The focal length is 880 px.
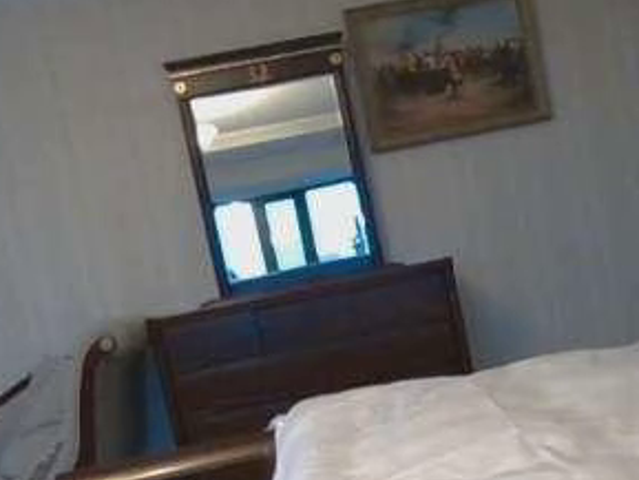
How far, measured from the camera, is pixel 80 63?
381.9 cm

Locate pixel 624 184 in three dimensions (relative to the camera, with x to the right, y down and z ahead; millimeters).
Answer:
(1338, -248, 3758)

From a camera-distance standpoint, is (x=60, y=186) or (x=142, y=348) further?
(x=60, y=186)

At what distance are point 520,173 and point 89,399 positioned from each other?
6.519 feet

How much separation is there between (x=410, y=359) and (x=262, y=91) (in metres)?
1.303

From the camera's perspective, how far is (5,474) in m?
3.225

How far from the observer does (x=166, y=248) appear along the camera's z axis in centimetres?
376.9

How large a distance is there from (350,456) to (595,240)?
283.2 centimetres

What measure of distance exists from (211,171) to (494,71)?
1.269 metres

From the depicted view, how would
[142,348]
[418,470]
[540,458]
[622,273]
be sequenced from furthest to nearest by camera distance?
[622,273], [142,348], [418,470], [540,458]

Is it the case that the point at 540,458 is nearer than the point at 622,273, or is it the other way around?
the point at 540,458

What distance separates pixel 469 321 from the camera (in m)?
3.730

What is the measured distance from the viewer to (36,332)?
376.1cm

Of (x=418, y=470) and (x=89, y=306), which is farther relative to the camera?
(x=89, y=306)

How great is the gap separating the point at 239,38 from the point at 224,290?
104.8 cm

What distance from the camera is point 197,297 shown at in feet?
12.322

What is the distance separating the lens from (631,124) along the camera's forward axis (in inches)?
148.58

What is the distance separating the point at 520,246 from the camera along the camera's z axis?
374.8 cm

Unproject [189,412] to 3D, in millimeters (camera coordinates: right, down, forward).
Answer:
(-474, 635, 3238)

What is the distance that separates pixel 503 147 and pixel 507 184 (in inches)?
6.38

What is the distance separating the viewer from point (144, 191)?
3.786 metres

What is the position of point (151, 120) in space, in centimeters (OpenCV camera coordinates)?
(-67.8, -48.2, 380.1)

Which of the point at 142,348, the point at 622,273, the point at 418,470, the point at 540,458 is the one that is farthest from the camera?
the point at 622,273
